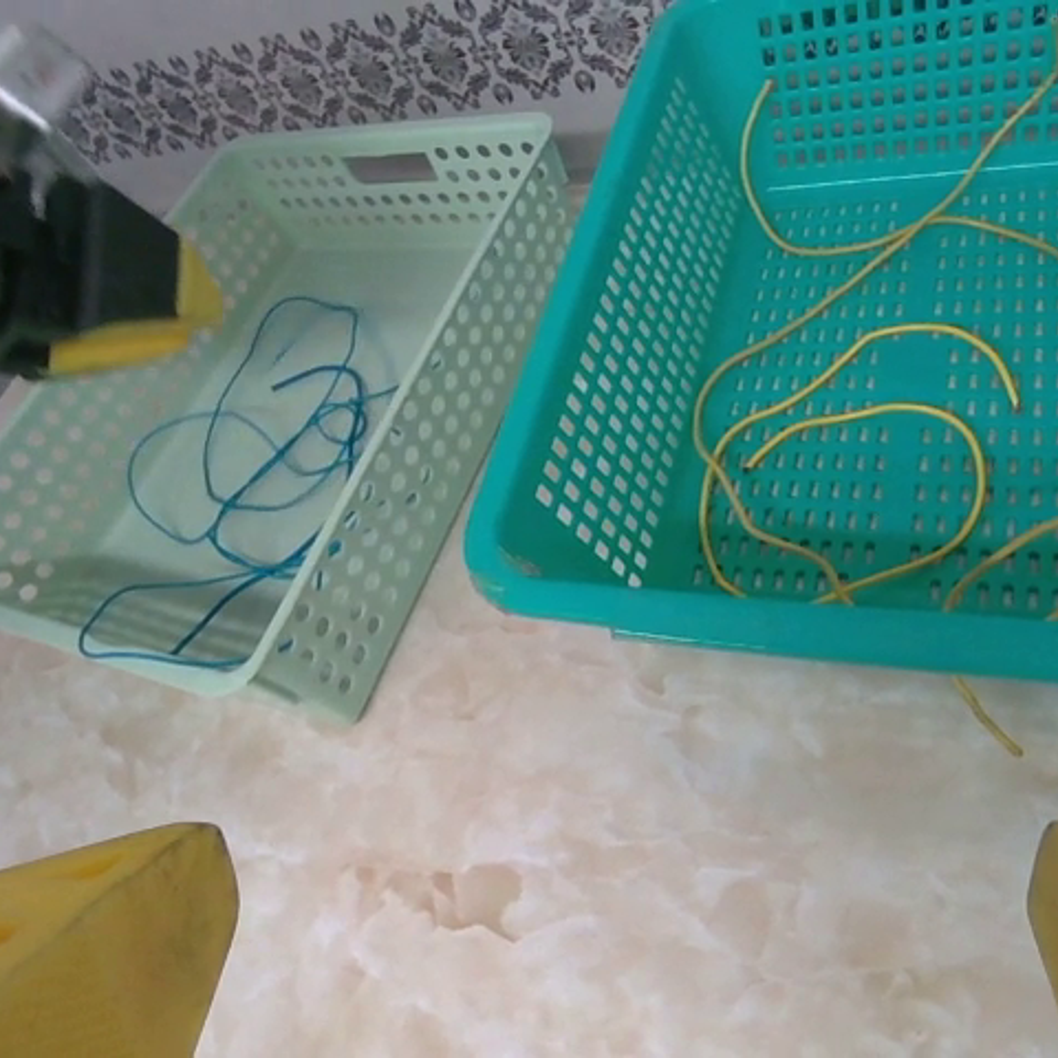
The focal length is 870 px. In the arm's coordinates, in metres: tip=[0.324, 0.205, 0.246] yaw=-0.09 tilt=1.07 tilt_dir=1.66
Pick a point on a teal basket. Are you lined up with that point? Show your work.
Teal basket: pixel (585, 560)
Where the gripper would land, going straight down: (859, 1028)
Offset right in the image ≈ -0.075 m
Offset up in the image ≈ 0.158 m
Image right, in the arm's axes = (cos(yaw), sin(yaw)) = (cos(-0.09), sin(-0.09)) = (0.996, -0.090)
Image up, in the arm's axes = (-sin(yaw), cos(yaw)) = (0.090, 0.996)
Move = offset right × image right + offset up × image up = -0.075 × (0.996, -0.090) + 0.158 × (0.090, 0.996) = (-0.060, 0.164) m
New position = tip + move = (0.324, 0.205) + (-0.060, 0.164) = (0.264, 0.369) m
Length of the move = √((-0.060)² + 0.164²) = 0.175 m
Lined up (within 0.02 m)? 0.175 ≥ 0.02, so no
